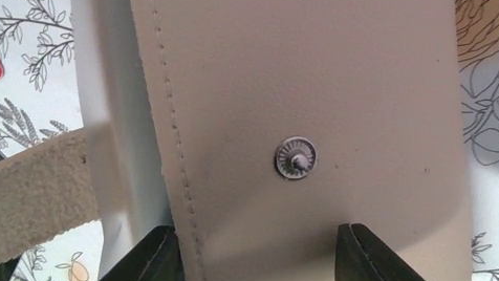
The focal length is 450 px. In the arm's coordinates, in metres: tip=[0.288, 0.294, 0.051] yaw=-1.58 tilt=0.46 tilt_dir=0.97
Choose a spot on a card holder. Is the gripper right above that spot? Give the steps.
Card holder: pixel (293, 74)
Where the gripper would land: (265, 249)
Offset right in the image ≈ 0.007 m
Offset up in the image ≈ 0.037 m
Image right, in the arm's axes = (cos(yaw), sin(yaw)) = (cos(-1.58), sin(-1.58)) = (-0.009, -1.000)
Image up, in the arm's axes = (-sin(yaw), cos(yaw)) = (1.000, -0.009)
Move = offset right × image right + offset up × image up = 0.007 × (-0.009, -1.000) + 0.037 × (1.000, -0.009) = (0.037, -0.007) m
Target = tip + move = (0.288, 0.294) + (0.037, -0.007) = (0.325, 0.287) m
Length of the move = √(0.037² + (-0.007)²) = 0.038 m
Lined up (within 0.02 m)? 0.038 ≥ 0.02, so no
